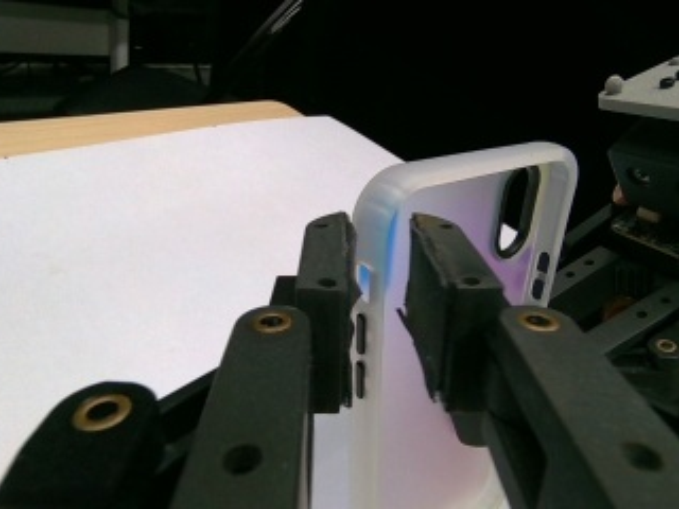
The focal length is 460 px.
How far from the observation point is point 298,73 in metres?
1.317

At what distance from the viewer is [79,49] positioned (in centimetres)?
154.1

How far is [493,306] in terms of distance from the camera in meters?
0.079

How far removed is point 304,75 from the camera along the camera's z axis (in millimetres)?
1310

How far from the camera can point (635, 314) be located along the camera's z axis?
0.151 meters

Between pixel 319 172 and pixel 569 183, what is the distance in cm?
38.5

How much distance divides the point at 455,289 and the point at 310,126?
1.798 feet

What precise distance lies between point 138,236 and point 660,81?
1.063 feet

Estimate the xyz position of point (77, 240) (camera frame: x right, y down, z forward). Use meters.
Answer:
(-0.182, -0.010, 0.322)

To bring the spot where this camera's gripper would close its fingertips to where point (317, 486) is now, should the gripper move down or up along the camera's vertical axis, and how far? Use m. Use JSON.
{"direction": "down", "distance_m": 0.111}

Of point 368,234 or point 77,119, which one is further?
point 77,119

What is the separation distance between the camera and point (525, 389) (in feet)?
0.210

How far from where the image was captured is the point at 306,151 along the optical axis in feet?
1.747

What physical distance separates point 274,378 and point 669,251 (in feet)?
0.532

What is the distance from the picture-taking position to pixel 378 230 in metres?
0.093

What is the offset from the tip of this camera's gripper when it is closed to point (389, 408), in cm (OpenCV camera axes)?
(0.3, 3.8, 2.1)

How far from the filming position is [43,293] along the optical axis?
0.919 ft

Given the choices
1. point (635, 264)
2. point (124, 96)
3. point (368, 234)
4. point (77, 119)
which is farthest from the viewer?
point (124, 96)

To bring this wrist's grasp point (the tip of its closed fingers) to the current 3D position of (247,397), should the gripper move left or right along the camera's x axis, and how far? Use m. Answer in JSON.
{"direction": "left", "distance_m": 0.024}

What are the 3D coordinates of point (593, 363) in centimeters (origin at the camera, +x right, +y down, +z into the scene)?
(3.5, 1.5, 6.3)

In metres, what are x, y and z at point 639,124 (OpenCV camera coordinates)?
(0.107, -0.047, 0.161)

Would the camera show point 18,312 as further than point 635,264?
Yes

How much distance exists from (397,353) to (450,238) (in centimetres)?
4.9

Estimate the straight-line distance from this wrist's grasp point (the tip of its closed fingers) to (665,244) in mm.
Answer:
119

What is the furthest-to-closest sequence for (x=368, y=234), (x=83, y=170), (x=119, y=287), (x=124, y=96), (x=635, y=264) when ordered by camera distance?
1. (x=124, y=96)
2. (x=83, y=170)
3. (x=119, y=287)
4. (x=635, y=264)
5. (x=368, y=234)

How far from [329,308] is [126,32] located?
5.879ft

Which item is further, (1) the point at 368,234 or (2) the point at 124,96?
(2) the point at 124,96
